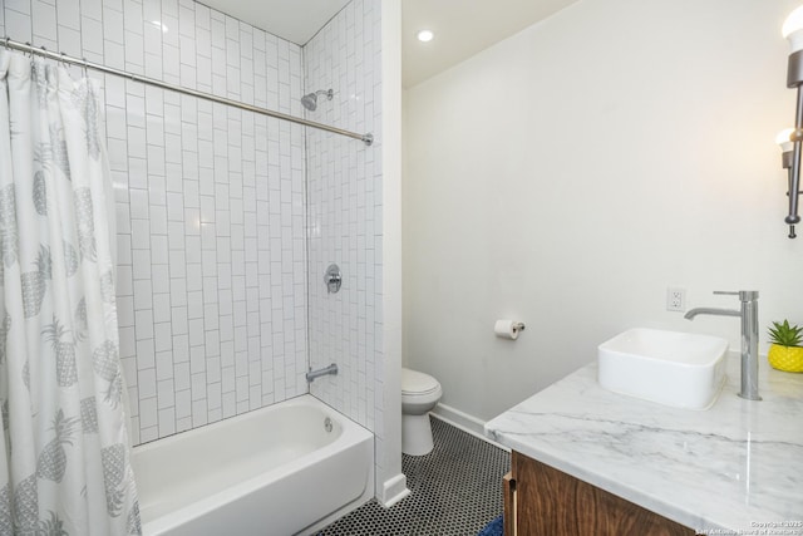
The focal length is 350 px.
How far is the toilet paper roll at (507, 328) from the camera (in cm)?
209.6
